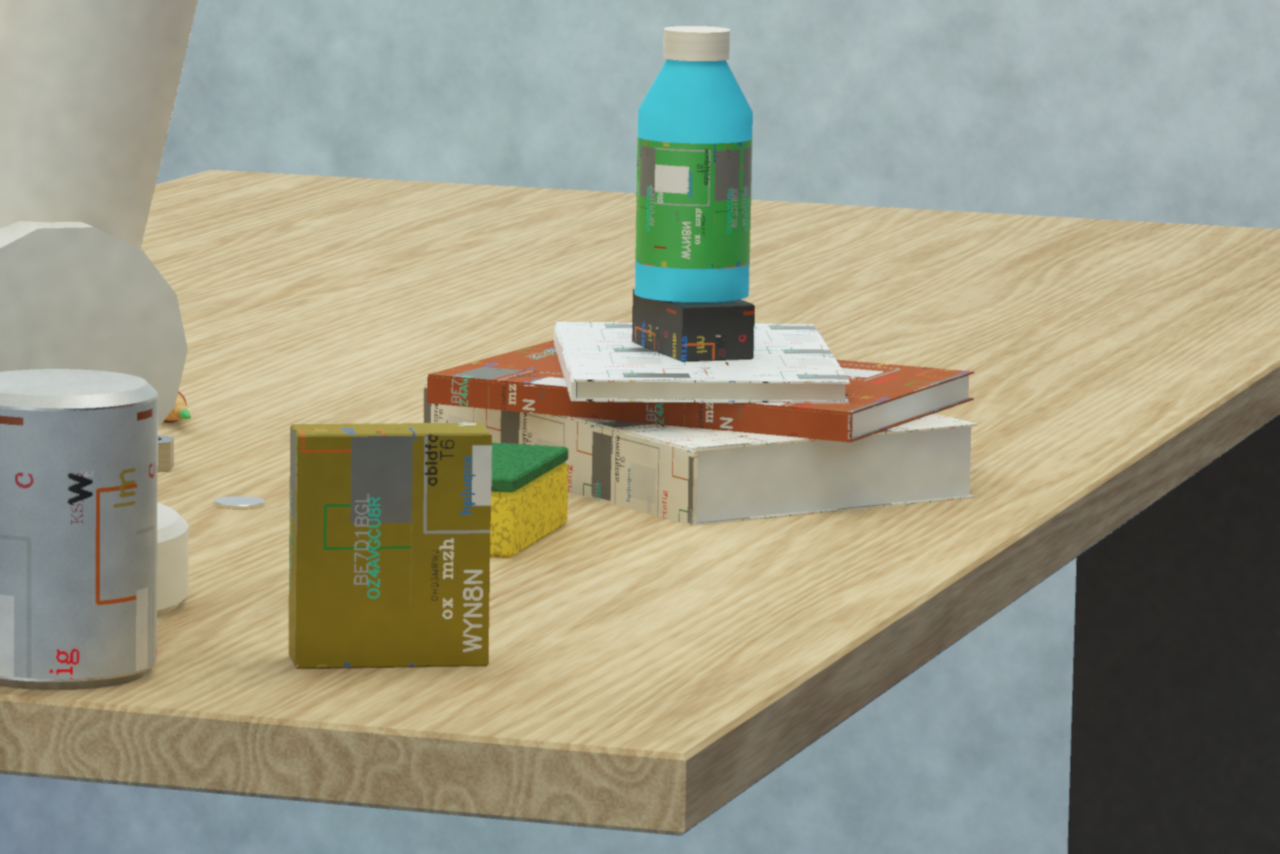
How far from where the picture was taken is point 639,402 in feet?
8.280

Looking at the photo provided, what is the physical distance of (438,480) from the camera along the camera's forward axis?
2138mm

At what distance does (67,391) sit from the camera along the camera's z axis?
208.8 centimetres

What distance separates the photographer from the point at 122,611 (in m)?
2.098

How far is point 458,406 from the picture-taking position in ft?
8.584

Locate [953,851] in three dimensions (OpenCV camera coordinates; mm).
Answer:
(267, 361, 4826)

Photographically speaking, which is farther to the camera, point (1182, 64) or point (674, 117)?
point (1182, 64)

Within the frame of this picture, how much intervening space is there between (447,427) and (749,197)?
0.451 metres

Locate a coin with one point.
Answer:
[239, 502]

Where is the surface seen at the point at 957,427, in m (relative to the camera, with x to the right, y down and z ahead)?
(0.142, 0.000, 2.535)

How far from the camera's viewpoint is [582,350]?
258.2 centimetres

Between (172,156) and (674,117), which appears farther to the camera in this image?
(172,156)

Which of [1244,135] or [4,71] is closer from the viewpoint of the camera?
[4,71]

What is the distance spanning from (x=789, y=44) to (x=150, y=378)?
8.537 feet

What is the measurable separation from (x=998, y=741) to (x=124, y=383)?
2.747m

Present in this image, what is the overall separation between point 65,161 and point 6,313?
6.6 centimetres

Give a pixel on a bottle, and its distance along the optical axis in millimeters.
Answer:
(694, 174), 2550 millimeters

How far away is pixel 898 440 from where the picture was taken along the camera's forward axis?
8.269 ft

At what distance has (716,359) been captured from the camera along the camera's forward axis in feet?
8.384
